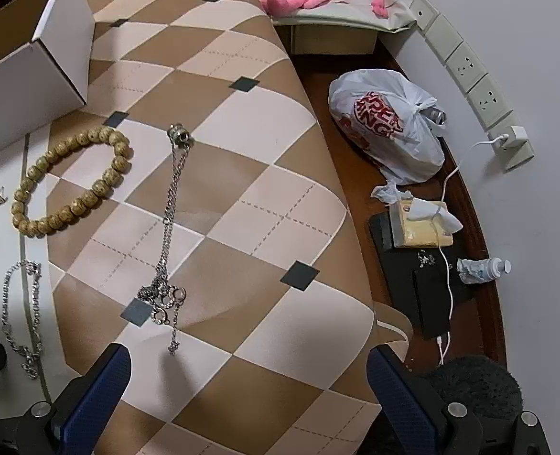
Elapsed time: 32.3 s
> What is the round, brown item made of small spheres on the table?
It is a beaded bracelet.
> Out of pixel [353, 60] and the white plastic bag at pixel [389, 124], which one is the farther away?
pixel [353, 60]
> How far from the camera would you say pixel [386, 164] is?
about 618 mm
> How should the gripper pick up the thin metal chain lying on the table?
It should grasp the chain gently and lift it slowly so that it does not tangle or break.
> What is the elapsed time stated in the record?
The stated elapsed time is 32.3 s.
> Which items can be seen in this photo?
The photo shows a beaded bracelet, silver-coloured chains, a table with a checked covering, a plastic bag, a small bottle, a white cable and wall sockets.
